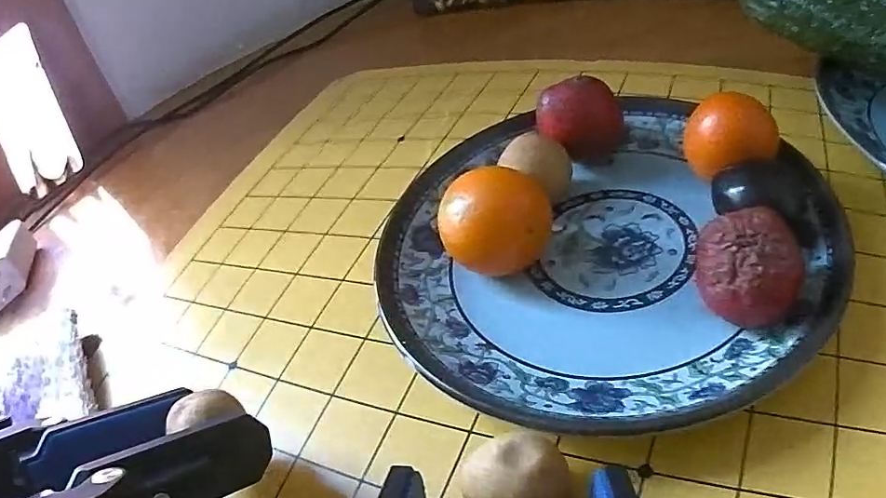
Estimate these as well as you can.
### is the wrinkled red fruit at (749, 261) left or right of the orange at (496, 210) in this picture?
A) left
B) right
B

### Does the orange at (496, 210) measure under 0.6 inches across?
A) No
B) Yes
A

